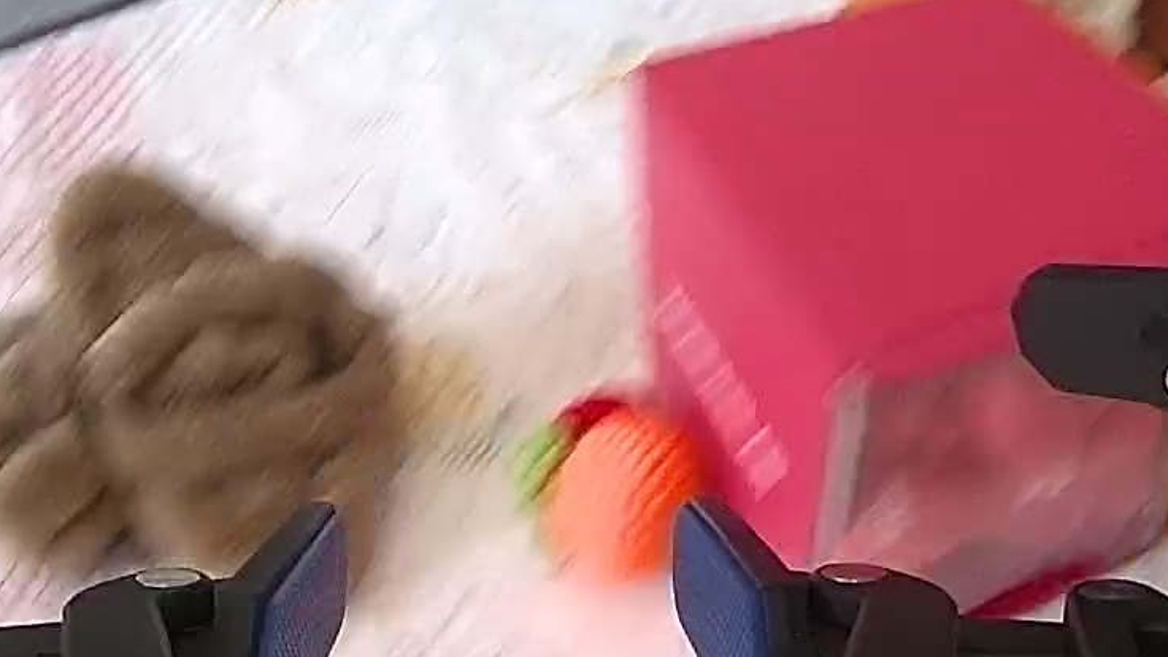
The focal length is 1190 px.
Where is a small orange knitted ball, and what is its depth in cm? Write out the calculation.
Position in the image: (611, 505)
Opposite edges: (584, 574), (658, 416)
Size in the image = sqrt((658 - 584)^2 + (574 - 416)^2) = 174 px
True size ≈ 4.5 cm
Distance from the camera = focal length * true size / size in the image = 1190 * 4.5 / 174 = 30.8 cm
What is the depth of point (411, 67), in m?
0.51
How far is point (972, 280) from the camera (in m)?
0.21
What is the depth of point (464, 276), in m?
0.40
